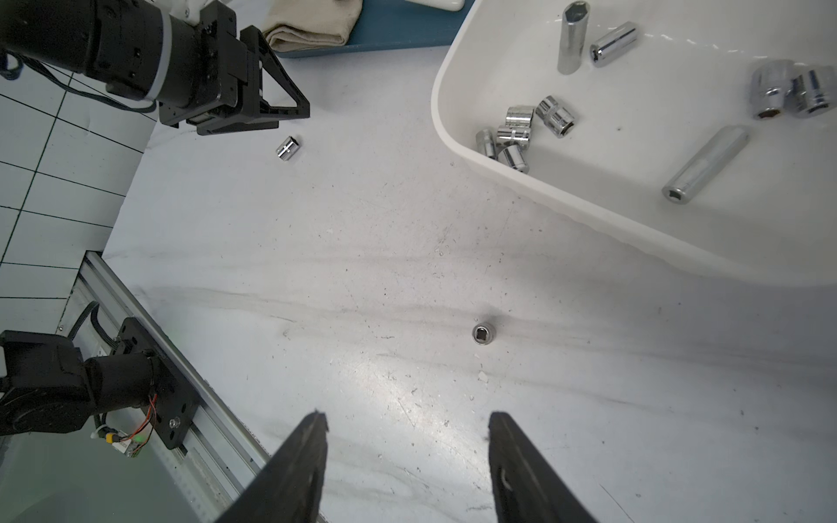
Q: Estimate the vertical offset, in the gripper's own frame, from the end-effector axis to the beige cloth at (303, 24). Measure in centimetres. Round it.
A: Move 17 cm up.
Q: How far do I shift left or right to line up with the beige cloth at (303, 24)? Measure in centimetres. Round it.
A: 13 cm left or so.
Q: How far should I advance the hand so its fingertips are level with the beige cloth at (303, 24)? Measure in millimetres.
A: The beige cloth at (303, 24) is 360 mm ahead.
